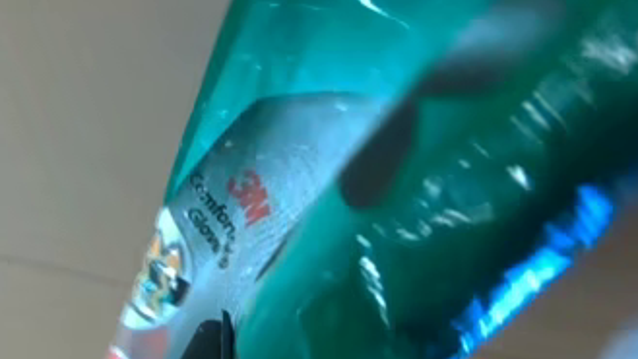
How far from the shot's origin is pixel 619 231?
22.6 centimetres

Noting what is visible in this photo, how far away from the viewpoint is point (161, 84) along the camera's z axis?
191 millimetres

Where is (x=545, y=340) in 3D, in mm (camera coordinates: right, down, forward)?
(81, 57, 244)

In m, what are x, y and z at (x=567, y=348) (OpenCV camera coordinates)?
(0.089, 0.060, 0.245)

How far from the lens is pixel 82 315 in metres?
0.237

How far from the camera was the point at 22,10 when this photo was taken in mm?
178

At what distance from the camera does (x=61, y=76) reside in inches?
7.42

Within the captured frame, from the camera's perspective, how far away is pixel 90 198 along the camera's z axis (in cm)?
21.1

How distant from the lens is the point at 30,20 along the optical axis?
179 millimetres

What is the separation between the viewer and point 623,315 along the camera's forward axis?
0.782ft

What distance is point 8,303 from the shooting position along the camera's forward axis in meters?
0.234
